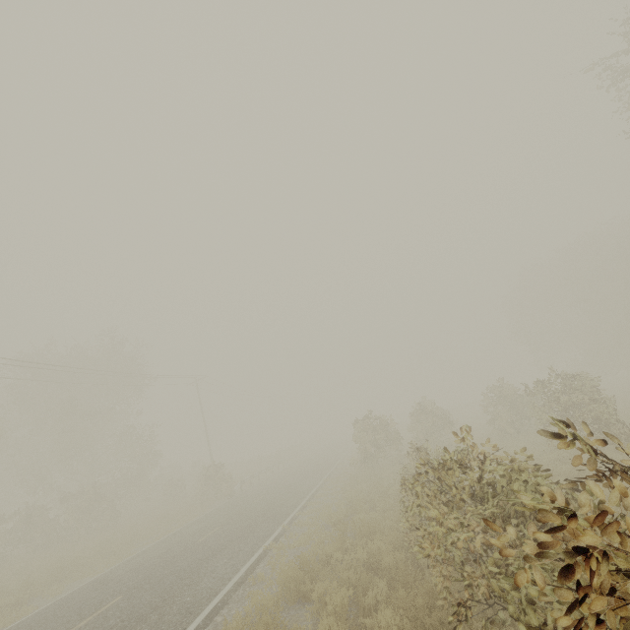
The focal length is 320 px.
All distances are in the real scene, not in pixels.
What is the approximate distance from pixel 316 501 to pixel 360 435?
5105 mm

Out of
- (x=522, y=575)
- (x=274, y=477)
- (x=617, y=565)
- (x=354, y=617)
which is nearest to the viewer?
(x=617, y=565)

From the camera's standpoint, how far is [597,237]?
34.7 m

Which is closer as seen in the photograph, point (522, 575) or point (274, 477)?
point (522, 575)

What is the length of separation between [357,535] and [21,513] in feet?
78.1

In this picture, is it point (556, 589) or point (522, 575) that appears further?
point (522, 575)

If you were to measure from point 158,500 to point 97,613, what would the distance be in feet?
89.6

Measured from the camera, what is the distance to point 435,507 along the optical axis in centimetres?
526

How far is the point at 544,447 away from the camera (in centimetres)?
1484

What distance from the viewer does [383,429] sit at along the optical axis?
2094 cm

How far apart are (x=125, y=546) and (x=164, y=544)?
4401 mm

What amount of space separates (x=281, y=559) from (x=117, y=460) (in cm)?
2851

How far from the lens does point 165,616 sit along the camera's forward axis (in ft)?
24.9

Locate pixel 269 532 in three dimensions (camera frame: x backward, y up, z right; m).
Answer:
(-12.49, -8.61, -1.82)

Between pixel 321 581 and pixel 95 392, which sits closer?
pixel 321 581

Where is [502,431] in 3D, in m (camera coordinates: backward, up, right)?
(-19.80, -7.33, 11.79)

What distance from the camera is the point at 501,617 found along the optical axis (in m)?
5.13

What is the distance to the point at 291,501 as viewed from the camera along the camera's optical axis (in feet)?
55.3

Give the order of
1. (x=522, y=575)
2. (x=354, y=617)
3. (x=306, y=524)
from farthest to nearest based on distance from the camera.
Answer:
(x=306, y=524) → (x=354, y=617) → (x=522, y=575)

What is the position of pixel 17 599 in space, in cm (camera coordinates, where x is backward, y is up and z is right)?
(-1161, -1050, -1097)
